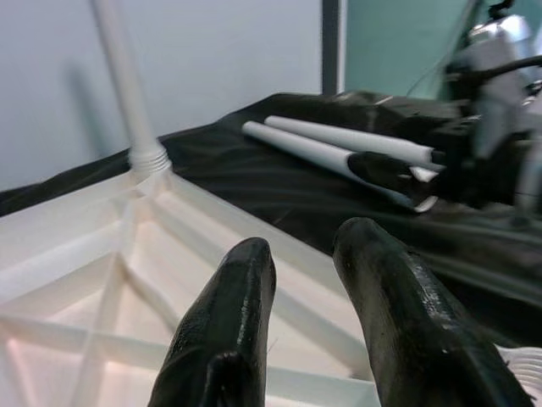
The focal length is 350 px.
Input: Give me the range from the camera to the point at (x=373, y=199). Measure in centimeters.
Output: 38.9
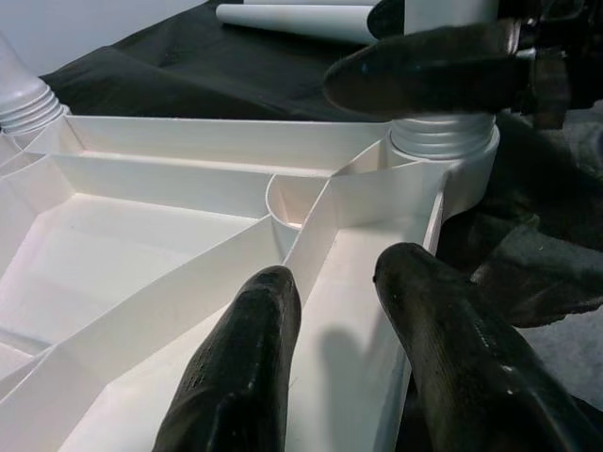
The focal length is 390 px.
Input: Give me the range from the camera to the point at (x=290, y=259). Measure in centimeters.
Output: 14.9
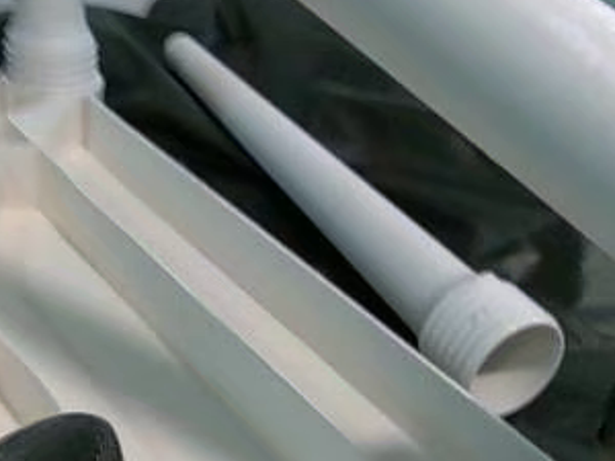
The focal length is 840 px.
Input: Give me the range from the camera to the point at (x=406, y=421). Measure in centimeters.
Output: 25.6
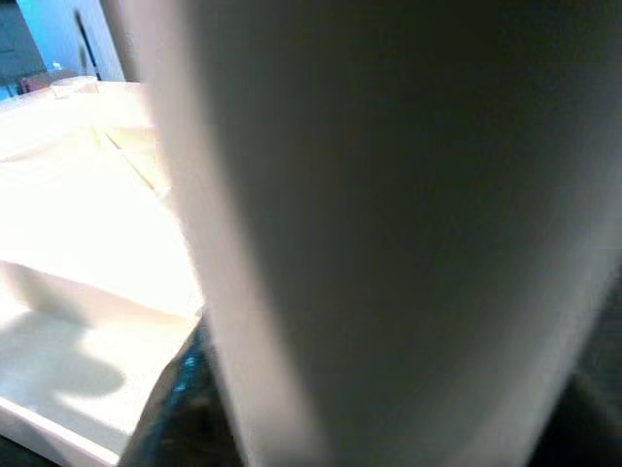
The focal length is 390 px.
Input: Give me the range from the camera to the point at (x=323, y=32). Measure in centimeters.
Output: 3.1
